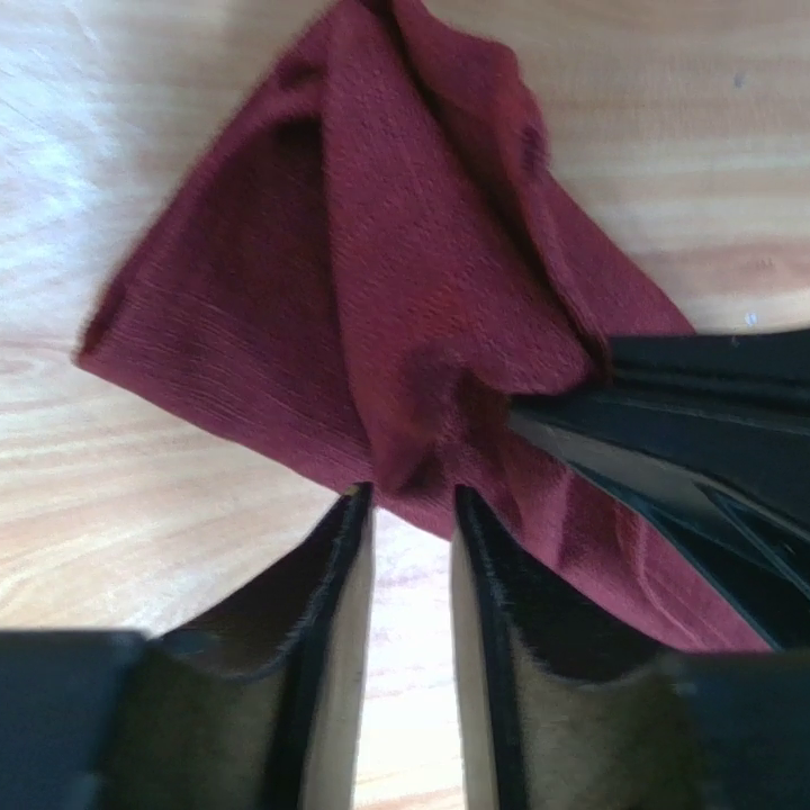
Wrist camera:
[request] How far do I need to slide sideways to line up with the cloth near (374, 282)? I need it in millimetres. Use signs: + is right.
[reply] -7
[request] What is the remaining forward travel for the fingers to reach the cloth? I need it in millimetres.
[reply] 16
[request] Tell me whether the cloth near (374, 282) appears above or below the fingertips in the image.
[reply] above
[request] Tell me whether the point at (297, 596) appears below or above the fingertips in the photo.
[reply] below
